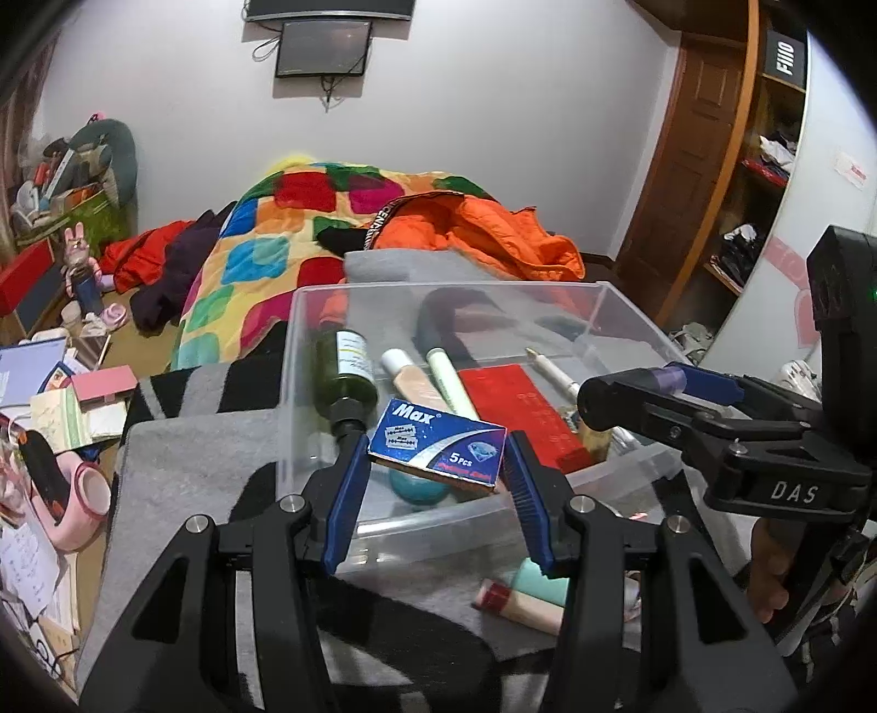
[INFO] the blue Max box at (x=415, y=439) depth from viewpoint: 12.0 cm
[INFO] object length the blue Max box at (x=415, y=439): 4.7 cm
